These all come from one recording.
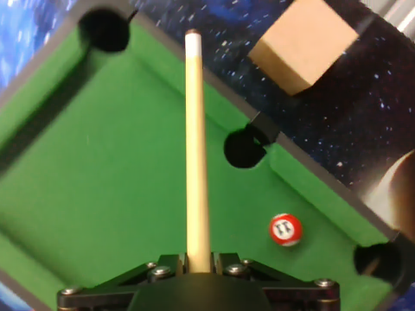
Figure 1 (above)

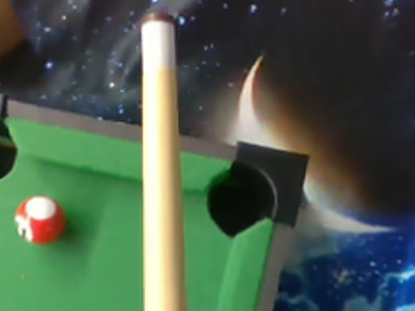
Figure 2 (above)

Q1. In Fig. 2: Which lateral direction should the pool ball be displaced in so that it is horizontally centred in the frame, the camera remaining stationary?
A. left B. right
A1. B

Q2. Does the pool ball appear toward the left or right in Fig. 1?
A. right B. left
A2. A

